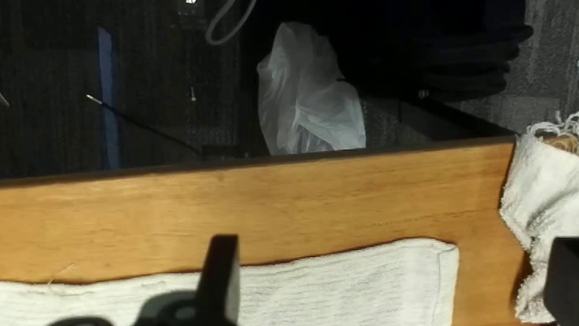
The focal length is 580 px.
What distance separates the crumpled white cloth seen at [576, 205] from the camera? ~39.2 cm
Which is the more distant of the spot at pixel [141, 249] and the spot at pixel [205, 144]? The spot at pixel [205, 144]
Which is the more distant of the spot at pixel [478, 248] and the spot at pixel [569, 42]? The spot at pixel [569, 42]
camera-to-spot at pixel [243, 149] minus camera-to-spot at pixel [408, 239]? ~86.9 cm
